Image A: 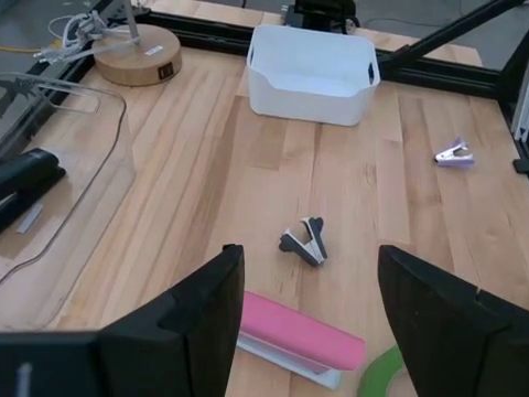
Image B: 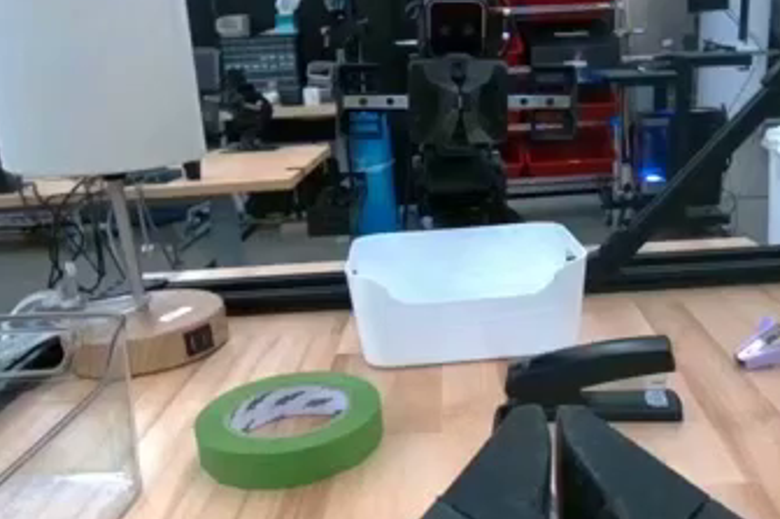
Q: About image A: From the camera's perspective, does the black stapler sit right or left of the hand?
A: left
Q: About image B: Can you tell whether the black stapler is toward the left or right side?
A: right
